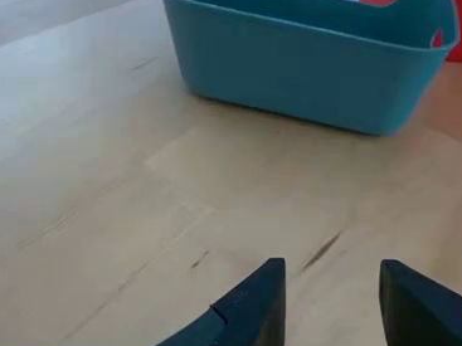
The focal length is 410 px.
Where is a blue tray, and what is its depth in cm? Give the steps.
Position in the image: (300, 53)
Endpoints: (176, 53), (445, 57)
Apparent size = √((445 − 176)² + (57 − 53)²) = 269 px
Real size ≈ 13.7 cm
Distance from the camera = focal length × real size ÷ apparent size = 410 × 13.7 ÷ 269 = 20.9 cm
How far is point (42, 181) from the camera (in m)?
0.185
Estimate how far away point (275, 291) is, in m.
0.085
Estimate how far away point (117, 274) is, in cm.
16.0
